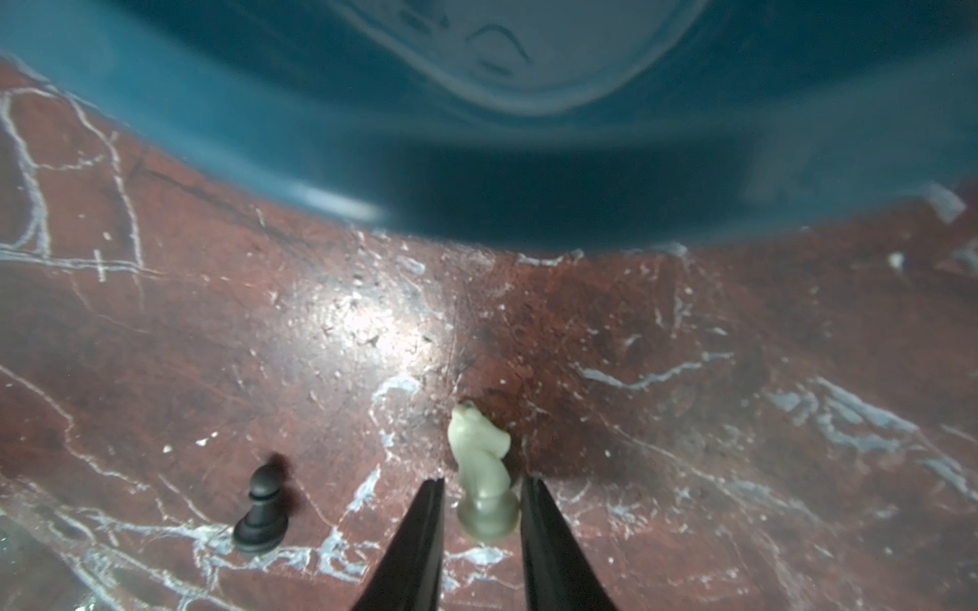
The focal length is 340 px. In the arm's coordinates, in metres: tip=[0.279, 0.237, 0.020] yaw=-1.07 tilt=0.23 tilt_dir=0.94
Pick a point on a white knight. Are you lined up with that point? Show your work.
White knight: pixel (485, 476)
Where the gripper would land: (483, 488)
Error right in the image ≈ 0.001 m
Error up in the image ≈ 0.003 m
Image right, in the arm's axes = (cos(yaw), sin(yaw)) = (cos(-1.07), sin(-1.07)) = (0.480, -0.877)
Image up, in the arm's axes = (-sin(yaw), cos(yaw)) = (0.877, 0.480)
Move = error right * image right + error up * image up = 0.001 * (0.480, -0.877) + 0.003 * (0.877, 0.480) = (0.003, 0.001) m
New position = tip + move = (0.279, 0.237) + (0.003, 0.001) = (0.282, 0.238) m
Length of the move = sqrt(0.003^2 + 0.001^2) = 0.003 m
Lined up (within 0.02 m)? 0.003 < 0.02, so yes
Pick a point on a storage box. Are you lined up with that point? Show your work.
Storage box: pixel (477, 174)
Where the gripper would land: (483, 488)
Error right in the image ≈ -0.002 m
Error up in the image ≈ 0.079 m
Image right, in the arm's axes = (cos(yaw), sin(yaw)) = (cos(-1.07), sin(-1.07)) = (0.480, -0.877)
Image up, in the arm's axes = (-sin(yaw), cos(yaw)) = (0.877, 0.480)
Move = error right * image right + error up * image up = -0.002 * (0.480, -0.877) + 0.079 * (0.877, 0.480) = (0.068, 0.040) m
New position = tip + move = (0.279, 0.237) + (0.068, 0.040) = (0.347, 0.277) m
Length of the move = sqrt(0.068^2 + 0.040^2) = 0.079 m
Lined up (within 0.02 m)? 0.079 >= 0.02, so no
